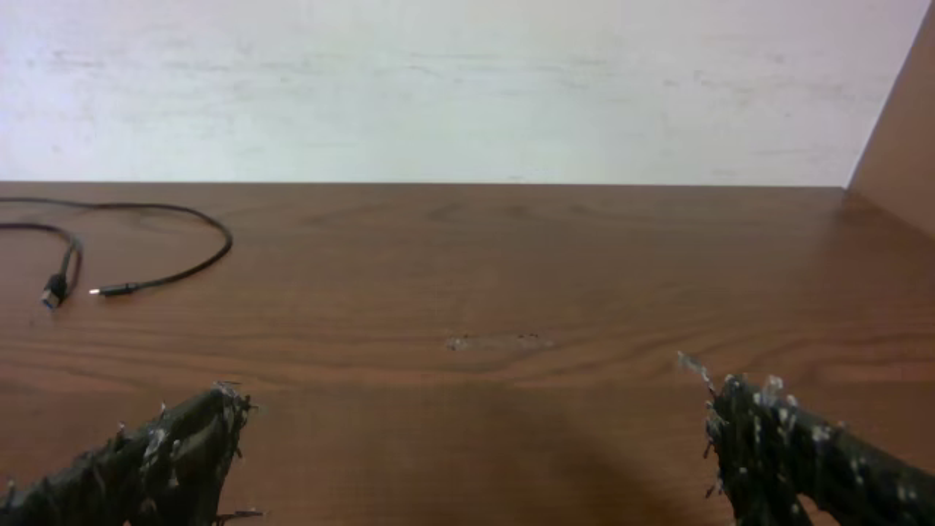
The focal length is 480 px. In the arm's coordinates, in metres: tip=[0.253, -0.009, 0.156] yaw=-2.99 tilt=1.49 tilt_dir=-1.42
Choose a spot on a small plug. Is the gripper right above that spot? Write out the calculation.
Small plug: pixel (53, 297)
Going straight down, the gripper lands: below the picture
Offset right in the picture ≈ -0.336 m
Offset up in the picture ≈ 0.252 m
Picture right, in the arm's axes = (cos(yaw), sin(yaw)) = (cos(-2.99), sin(-2.99)) = (-0.989, -0.151)
Picture up, in the arm's axes = (-sin(yaw), cos(yaw)) = (0.151, -0.989)
Move = offset right × picture right + offset up × picture up = -0.336 × (-0.989, -0.151) + 0.252 × (0.151, -0.989) = (0.370, -0.198) m
Goal = tip + move = (0.253, -0.009) + (0.370, -0.198) = (0.623, -0.207) m
Distance to move = √(0.370² + (-0.198)²) = 0.420 m
Lined up (within 0.02 m)? 0.420 ≥ 0.02, so no
